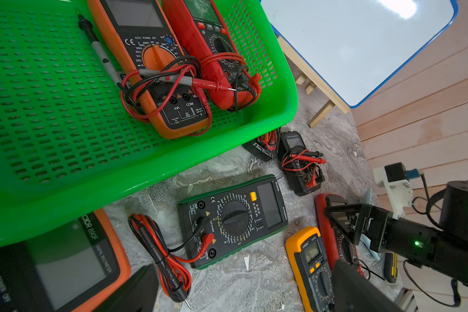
required lateral move for the green basket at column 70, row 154	Left
the green basket depth along approach from fingertips	10.8 cm
the orange multimeter at column 129, row 18 above/below tool axis (wrist cam)	Up: 13.0 cm
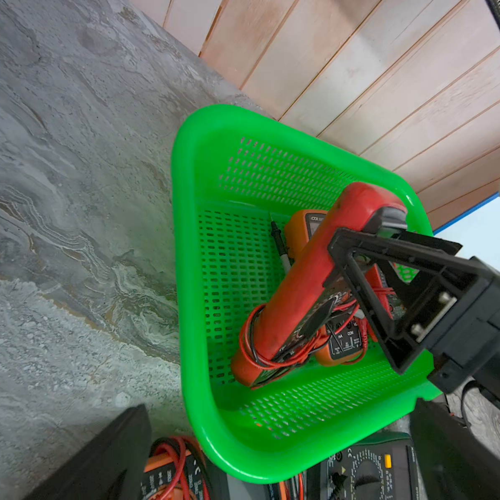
required lateral move for the whiteboard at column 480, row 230	Right
the green basket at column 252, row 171 depth along approach from fingertips	22.8 cm
the green basket above/below tool axis (wrist cam)	Up: 3.1 cm
